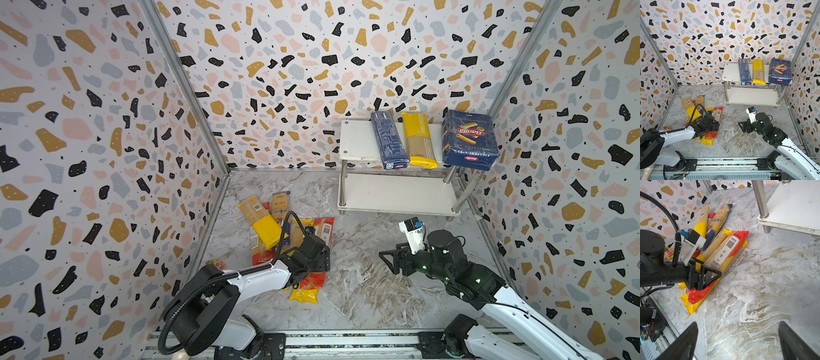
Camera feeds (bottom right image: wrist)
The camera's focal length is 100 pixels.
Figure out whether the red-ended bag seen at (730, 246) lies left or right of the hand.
Left for the red-ended bag seen at (730, 246).
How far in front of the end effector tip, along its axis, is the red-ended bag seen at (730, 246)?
Still 0.267 metres.
